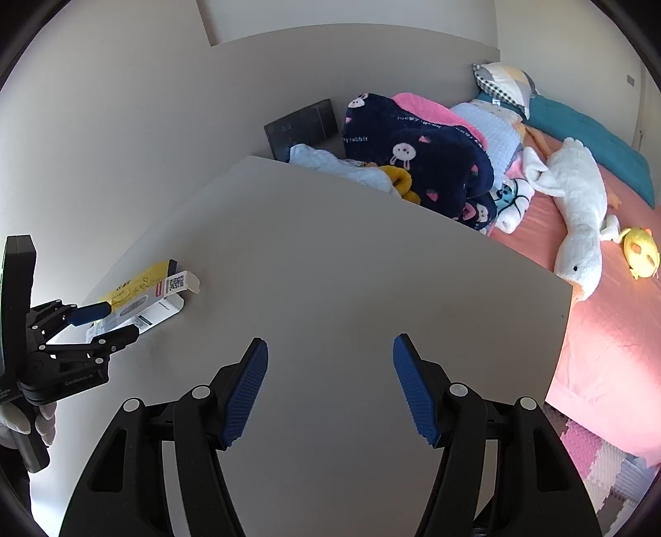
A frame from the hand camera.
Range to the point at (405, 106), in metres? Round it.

Roughly 0.39 m

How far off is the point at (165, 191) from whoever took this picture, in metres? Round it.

Roughly 0.32 m

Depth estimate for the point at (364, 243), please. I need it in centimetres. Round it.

Roughly 22 cm

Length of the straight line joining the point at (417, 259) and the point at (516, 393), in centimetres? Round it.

Roughly 13 cm

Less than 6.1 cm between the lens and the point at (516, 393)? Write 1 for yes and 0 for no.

0

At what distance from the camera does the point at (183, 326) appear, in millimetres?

Roughly 199 mm

